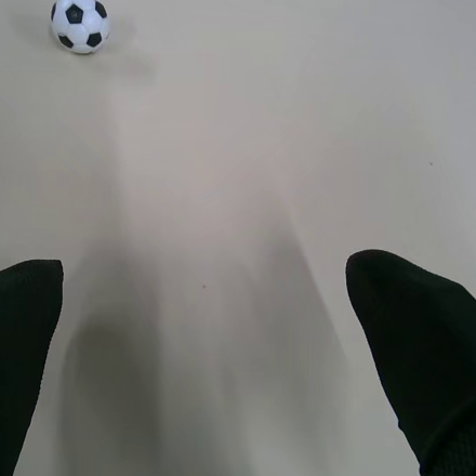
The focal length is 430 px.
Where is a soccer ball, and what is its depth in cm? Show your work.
Pixel: (80, 23)
Endpoints: (60, 42), (100, 2)
Span in the image = sqrt((100 - 60)**2 + (42 - 2)**2) = 57 px
Physical span ~ 1.9 cm
Depth = focal length * physical span / span in the image = 430 * 1.9 / 57 = 14.3 cm
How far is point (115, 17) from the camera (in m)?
0.165
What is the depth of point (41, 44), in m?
0.153
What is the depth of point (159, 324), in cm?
11.4
